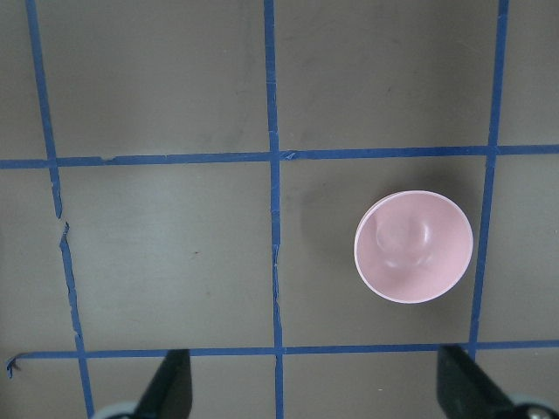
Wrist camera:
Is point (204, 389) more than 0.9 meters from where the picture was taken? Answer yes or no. No
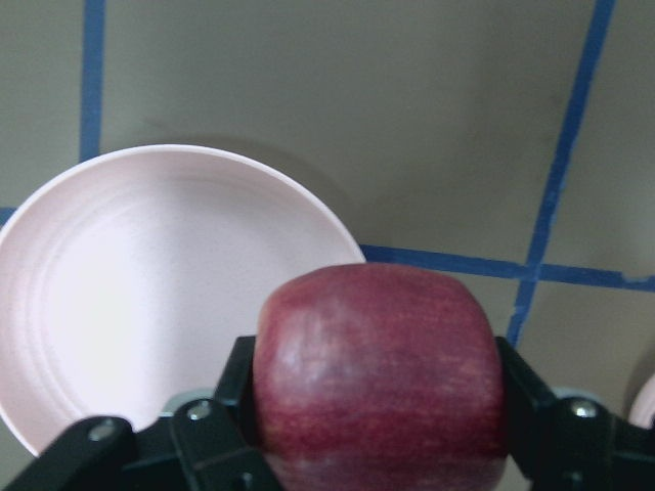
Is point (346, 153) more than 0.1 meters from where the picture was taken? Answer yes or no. Yes
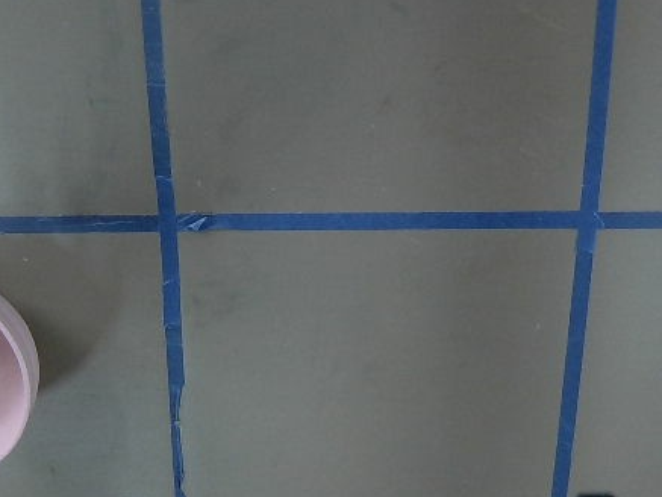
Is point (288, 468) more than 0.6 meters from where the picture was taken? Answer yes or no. No
